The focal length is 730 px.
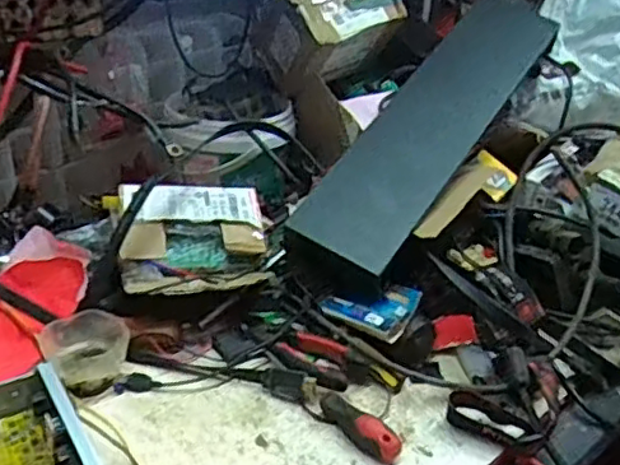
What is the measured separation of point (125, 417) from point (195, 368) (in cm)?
7.6

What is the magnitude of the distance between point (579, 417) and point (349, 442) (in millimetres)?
210

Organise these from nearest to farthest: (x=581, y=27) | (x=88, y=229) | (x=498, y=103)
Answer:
(x=88, y=229)
(x=498, y=103)
(x=581, y=27)

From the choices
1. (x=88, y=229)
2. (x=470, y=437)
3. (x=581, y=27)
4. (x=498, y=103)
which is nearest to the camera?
(x=470, y=437)

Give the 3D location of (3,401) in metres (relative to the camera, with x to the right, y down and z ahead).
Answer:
(-0.230, 0.127, 0.570)

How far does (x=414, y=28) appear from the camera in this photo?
914 mm

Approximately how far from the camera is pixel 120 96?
2.564ft

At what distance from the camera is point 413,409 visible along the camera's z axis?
611 mm

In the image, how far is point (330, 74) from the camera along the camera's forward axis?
2.755 ft

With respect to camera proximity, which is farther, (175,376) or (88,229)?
(88,229)

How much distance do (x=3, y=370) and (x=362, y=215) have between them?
33.1 cm

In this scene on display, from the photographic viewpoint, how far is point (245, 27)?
830mm

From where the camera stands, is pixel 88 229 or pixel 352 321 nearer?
pixel 352 321

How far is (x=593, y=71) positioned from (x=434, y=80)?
21.2cm

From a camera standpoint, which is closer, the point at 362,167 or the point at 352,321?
the point at 352,321

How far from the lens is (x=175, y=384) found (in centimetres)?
62.2

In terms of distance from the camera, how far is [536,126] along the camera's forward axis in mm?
839

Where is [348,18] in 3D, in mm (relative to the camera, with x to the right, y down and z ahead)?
(42, -233, 791)

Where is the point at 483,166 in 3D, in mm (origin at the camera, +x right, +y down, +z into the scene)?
(186, -71, 772)

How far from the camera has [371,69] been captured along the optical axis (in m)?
0.869

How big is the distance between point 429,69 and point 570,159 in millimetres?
187

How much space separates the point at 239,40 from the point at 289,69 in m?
0.077

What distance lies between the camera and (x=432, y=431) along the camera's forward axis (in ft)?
1.931
